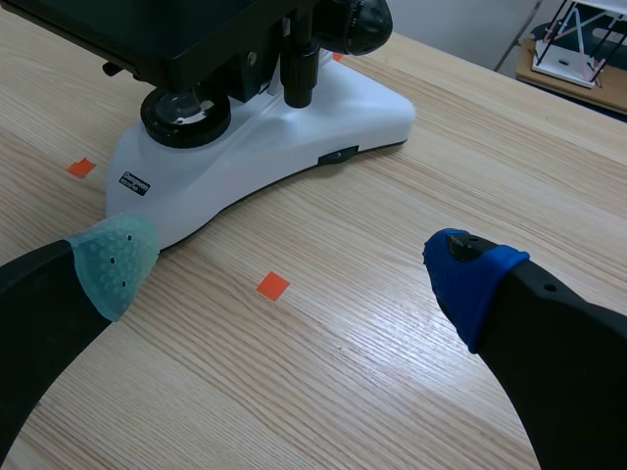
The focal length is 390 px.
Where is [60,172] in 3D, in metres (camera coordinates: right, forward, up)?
(-0.237, 0.345, 0.055)

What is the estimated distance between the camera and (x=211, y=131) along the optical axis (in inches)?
10.74

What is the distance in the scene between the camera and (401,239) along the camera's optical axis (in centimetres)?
33.7

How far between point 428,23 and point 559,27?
1.455ft

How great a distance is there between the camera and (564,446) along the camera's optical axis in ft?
0.23

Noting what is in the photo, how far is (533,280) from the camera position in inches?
3.19

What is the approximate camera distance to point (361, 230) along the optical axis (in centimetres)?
33.9

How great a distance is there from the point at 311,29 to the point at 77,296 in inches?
9.01

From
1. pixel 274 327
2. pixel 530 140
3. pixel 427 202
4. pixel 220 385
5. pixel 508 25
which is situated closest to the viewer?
pixel 220 385

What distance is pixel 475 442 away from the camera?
0.26 metres

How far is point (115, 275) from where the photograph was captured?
101 millimetres

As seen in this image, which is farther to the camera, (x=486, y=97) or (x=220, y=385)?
(x=486, y=97)

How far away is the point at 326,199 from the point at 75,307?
0.901ft

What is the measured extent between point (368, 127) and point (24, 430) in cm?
34.0

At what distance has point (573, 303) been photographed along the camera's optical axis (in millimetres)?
70

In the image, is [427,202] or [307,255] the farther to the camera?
[427,202]

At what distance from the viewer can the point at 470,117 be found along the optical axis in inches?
16.86

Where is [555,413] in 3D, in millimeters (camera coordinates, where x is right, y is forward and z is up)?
(46, 74, -35)

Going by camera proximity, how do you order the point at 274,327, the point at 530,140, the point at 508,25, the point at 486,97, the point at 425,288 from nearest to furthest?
the point at 274,327 → the point at 425,288 → the point at 530,140 → the point at 486,97 → the point at 508,25

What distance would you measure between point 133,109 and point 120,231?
34.9cm

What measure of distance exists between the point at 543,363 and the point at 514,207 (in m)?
0.33

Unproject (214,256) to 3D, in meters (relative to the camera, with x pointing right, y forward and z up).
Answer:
(-0.087, 0.314, -0.019)

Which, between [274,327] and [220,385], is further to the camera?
[274,327]
